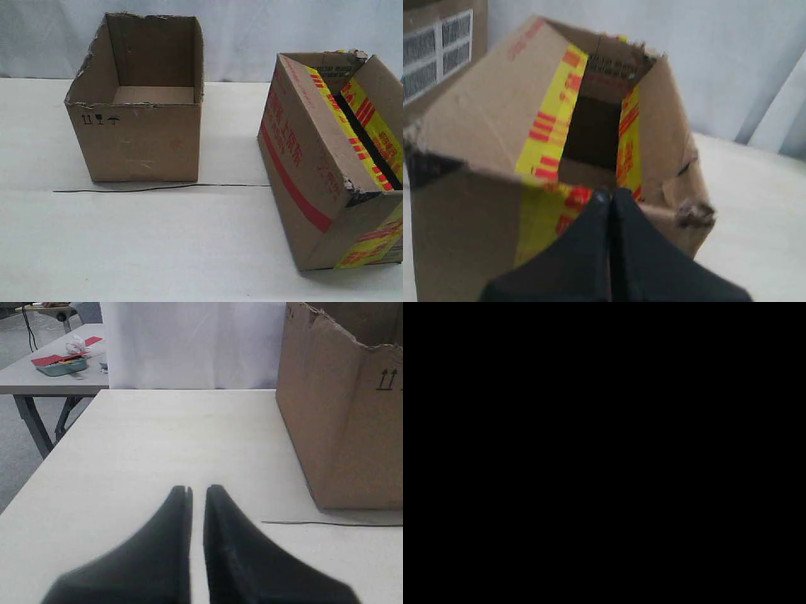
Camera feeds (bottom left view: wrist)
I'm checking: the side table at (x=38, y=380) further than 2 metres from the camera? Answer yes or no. no
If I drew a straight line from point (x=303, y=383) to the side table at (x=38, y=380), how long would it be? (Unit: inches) 31.2 inches
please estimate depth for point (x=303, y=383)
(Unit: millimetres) 413 millimetres
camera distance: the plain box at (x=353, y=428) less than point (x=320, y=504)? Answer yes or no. yes
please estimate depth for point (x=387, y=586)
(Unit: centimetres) 27.8 centimetres
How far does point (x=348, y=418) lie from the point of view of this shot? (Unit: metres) 0.283 metres
